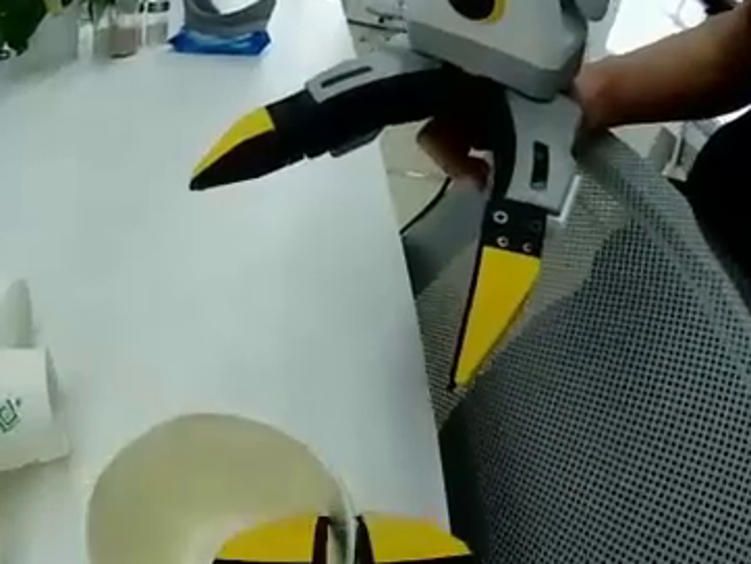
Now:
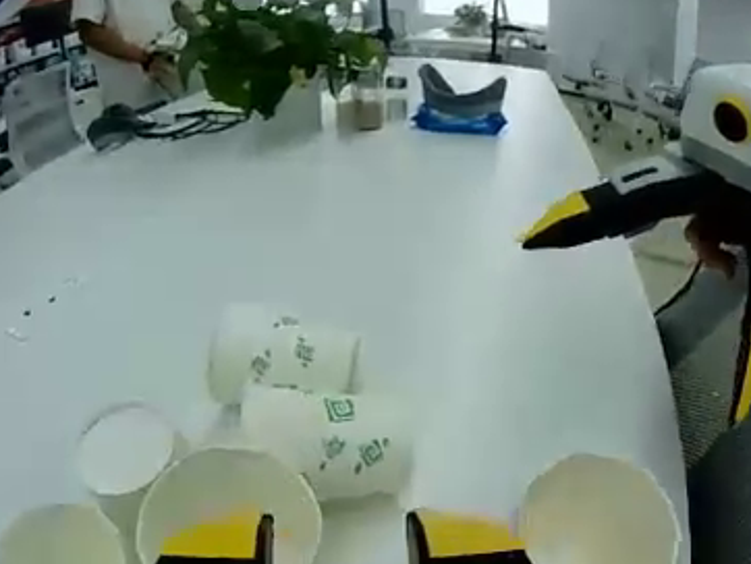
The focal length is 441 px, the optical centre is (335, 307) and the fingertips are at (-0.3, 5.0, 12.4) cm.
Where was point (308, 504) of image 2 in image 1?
out of view
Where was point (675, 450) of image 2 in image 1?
[420, 398]
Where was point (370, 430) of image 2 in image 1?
[4, 389]
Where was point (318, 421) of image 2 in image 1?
out of view
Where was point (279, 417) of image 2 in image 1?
out of view
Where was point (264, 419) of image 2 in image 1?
out of view
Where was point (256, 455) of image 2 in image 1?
out of view
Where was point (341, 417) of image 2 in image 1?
out of view
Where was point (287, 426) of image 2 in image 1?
out of view
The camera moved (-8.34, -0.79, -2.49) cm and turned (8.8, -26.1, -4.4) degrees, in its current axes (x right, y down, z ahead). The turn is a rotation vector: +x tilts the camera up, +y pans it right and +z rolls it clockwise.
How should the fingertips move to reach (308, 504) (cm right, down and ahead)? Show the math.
Same point in image 1: out of view, so can't triangulate
Depth by eye: about 15.4 cm
Right of the camera: about -1.0 cm
Down from the camera: about 7.4 cm
From the fingertips = (right, down, depth) - fingertips = (-1.0, 7.4, 15.4) - (-0.3, 5.0, 12.4) = (-0.7, 2.4, 3.0) cm
Would closing now pinch that exact spot? no
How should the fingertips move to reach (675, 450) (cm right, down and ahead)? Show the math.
Same point in image 1: (420, 398)
Lens distortion: too large to triangulate
Depth by eye: about 22.6 cm
Right of the camera: about 23.7 cm
Down from the camera: about 10.0 cm
From the fingertips = (right, down, depth) - fingertips = (23.7, 10.0, 22.6) - (-0.3, 5.0, 12.4) = (24.0, 5.0, 10.2) cm
Would closing now pinch that exact spot? no
